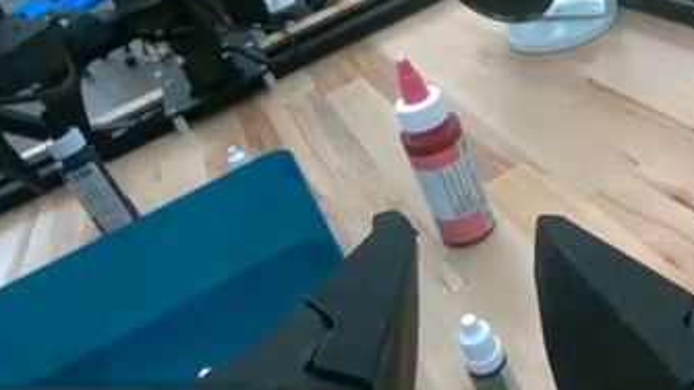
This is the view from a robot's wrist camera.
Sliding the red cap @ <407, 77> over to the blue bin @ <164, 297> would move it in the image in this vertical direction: down.
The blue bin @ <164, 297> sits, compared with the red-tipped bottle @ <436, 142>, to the left in the photo.
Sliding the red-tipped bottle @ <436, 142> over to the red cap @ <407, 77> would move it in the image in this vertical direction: up.
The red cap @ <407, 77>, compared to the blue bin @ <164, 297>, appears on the right side in the image.
